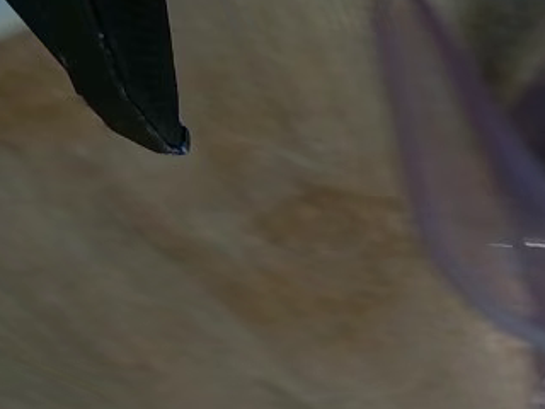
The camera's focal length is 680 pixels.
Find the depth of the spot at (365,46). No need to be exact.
21 centimeters
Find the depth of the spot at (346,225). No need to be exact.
25 centimeters
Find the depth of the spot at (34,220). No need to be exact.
26 centimeters
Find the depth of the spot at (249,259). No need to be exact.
27 centimeters
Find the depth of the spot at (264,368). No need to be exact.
31 centimeters
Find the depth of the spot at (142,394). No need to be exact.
33 centimeters
